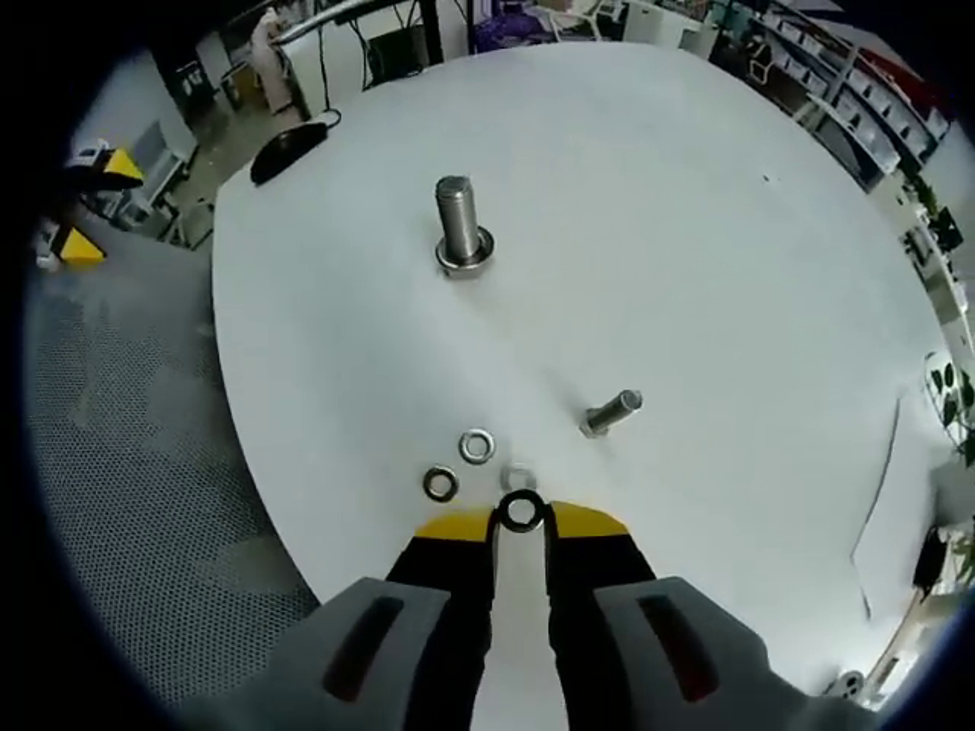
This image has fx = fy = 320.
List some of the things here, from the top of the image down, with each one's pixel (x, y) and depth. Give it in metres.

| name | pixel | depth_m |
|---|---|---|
| black computer mouse | [290, 145] | 0.258 |
| large silver bolt | [465, 248] | 0.179 |
| large silver bolt | [597, 421] | 0.152 |

